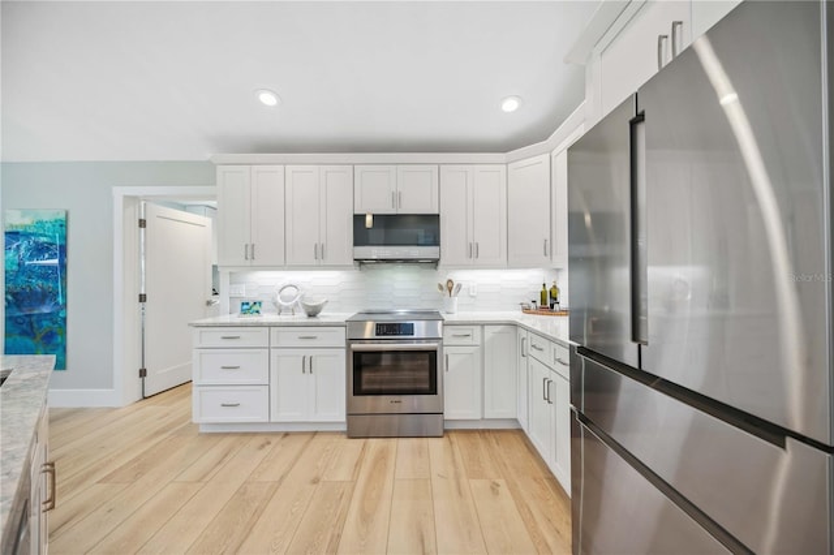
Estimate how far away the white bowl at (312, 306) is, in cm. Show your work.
Endpoints: (300, 302), (327, 302)
True size ≈ 24.1 cm
Size in the image = 327 - 300 = 27 px
Focal length ≈ 380 px
Depth = focal length × true size / size in the image = 380 × 24.1 / 27 = 339.2 cm
